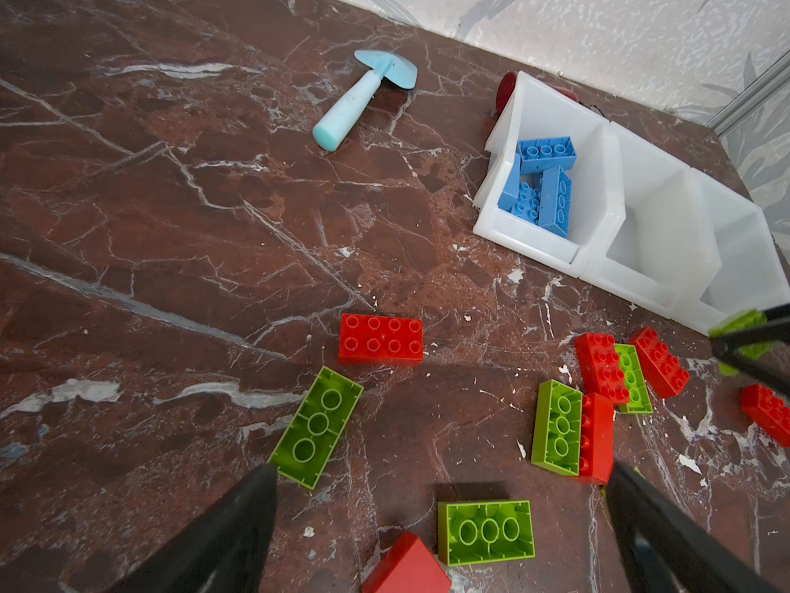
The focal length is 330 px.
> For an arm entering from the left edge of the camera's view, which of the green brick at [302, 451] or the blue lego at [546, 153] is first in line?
the green brick
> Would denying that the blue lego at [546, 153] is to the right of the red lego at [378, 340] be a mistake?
yes
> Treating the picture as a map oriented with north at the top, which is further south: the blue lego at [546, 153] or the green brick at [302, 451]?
the green brick
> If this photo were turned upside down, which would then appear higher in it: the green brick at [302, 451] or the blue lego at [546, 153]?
the green brick
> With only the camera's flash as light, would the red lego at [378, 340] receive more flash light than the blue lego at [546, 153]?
yes
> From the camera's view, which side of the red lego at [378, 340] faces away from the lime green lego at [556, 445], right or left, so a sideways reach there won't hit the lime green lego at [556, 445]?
left
